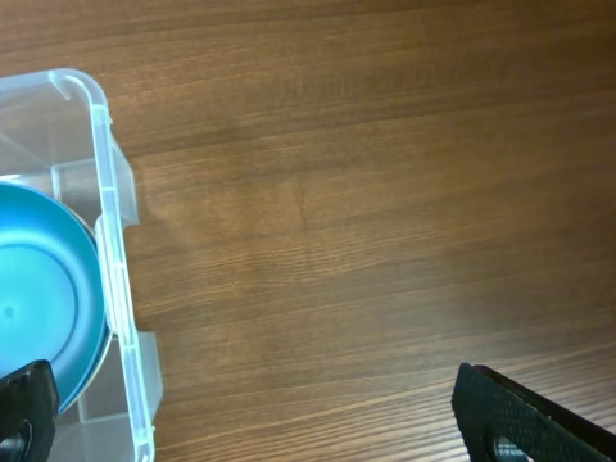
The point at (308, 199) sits 16.2 inches from the camera.
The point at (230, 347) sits 15.0 inches from the camera.
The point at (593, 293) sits 17.2 inches from the camera.
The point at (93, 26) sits 16.2 inches from the camera.
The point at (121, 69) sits 16.0 inches from the camera.
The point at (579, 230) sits 17.5 inches from the camera.
